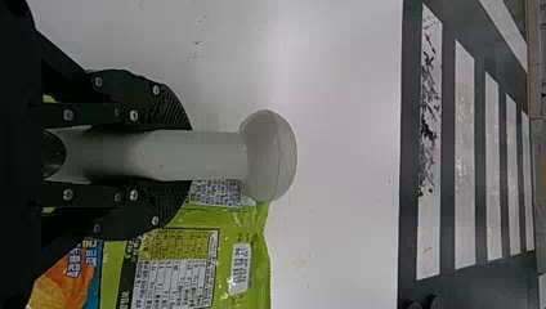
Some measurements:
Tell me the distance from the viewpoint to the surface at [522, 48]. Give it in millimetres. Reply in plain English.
The camera is separated from the surface at [522, 48] by 4756 mm.
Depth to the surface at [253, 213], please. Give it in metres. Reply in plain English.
From the viewpoint of this photo, the surface at [253, 213] is 0.25 m away.
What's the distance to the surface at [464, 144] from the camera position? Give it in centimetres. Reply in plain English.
In this image, the depth of the surface at [464, 144] is roughly 281 cm.
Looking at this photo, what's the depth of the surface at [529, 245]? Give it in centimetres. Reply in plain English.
The estimated depth of the surface at [529, 245] from the camera is 434 cm.
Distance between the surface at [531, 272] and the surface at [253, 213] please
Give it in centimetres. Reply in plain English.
The direct distance between the surface at [531, 272] and the surface at [253, 213] works out to 593 cm.
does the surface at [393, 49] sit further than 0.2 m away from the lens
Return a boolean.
True
